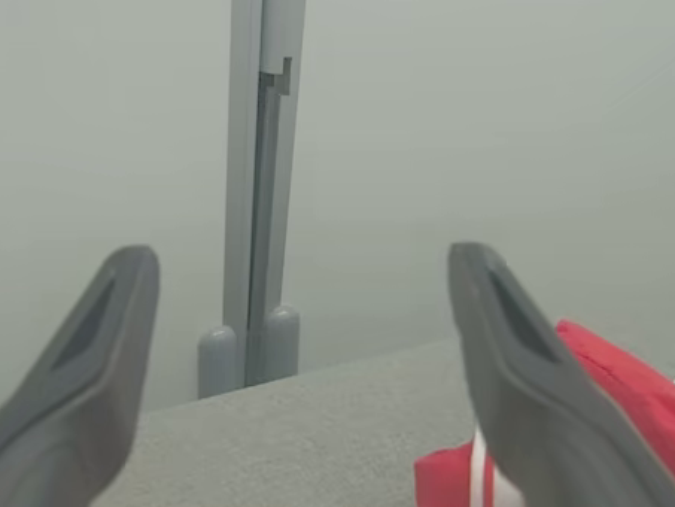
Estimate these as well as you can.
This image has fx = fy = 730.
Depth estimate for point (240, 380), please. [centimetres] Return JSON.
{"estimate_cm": 74.4}
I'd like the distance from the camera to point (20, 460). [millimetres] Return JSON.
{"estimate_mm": 68}
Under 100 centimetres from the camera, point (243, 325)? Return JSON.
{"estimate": true}
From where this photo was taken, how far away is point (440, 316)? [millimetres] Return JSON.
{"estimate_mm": 885}
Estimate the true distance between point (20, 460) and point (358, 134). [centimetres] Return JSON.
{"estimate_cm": 66.2}
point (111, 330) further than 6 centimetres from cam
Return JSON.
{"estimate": true}
